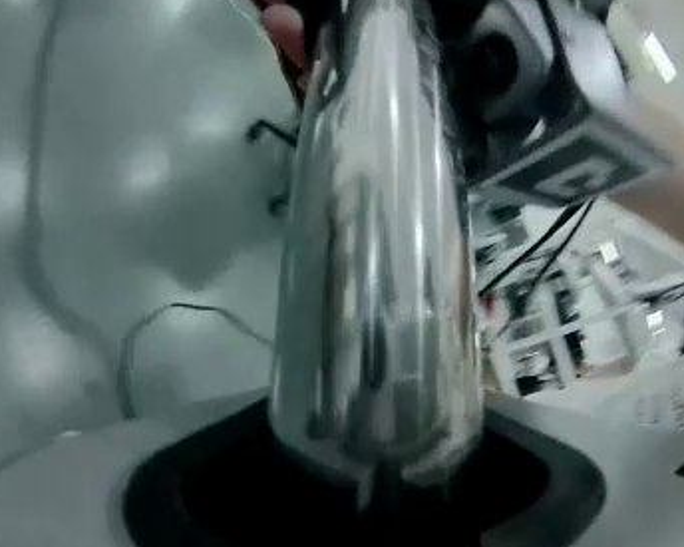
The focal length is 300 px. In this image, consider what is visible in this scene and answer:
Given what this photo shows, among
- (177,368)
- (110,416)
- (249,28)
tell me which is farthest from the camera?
(249,28)

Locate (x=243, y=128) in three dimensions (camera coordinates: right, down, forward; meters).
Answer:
(-0.461, -0.655, 1.255)

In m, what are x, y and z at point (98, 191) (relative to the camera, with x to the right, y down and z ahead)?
(-0.713, -0.218, 0.733)

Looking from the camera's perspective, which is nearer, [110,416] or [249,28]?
[110,416]

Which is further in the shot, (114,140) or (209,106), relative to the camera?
(209,106)

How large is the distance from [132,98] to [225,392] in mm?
1062

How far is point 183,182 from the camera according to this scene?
37.77 inches

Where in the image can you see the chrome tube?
(374, 253)

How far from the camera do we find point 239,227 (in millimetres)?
1080

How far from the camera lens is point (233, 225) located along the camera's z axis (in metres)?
1.06

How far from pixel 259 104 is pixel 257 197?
0.60m

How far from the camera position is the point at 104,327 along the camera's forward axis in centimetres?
66.7

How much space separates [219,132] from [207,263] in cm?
59.2

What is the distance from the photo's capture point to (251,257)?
1.08 metres

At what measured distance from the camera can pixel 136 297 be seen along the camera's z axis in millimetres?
750

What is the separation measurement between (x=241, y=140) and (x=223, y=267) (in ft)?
2.00

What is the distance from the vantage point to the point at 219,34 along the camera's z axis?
1323 millimetres

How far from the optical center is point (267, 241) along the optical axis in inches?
45.68
